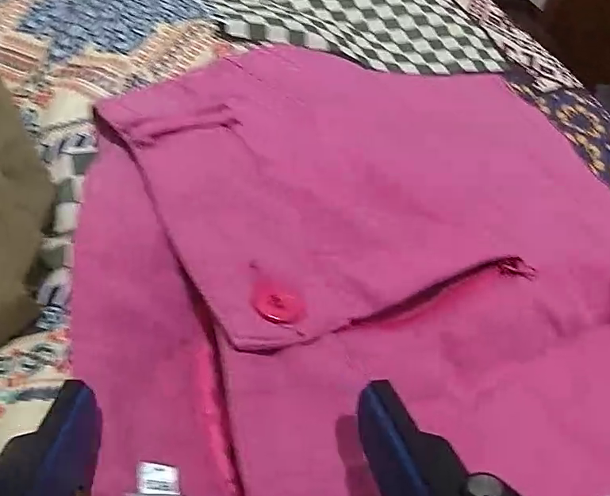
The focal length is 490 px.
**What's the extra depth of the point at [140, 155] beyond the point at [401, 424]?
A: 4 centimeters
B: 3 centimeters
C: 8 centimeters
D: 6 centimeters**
C

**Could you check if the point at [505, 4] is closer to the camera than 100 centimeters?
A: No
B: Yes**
A

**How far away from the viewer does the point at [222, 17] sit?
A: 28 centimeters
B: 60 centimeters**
A

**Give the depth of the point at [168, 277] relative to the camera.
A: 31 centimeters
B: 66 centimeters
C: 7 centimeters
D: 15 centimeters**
D

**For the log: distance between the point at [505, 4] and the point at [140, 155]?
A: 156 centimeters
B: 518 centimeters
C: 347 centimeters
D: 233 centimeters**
D

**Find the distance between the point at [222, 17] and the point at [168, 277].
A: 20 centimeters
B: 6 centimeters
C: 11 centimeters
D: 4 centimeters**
A

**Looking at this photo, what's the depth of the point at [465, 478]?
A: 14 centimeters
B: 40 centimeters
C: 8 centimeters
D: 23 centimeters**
C

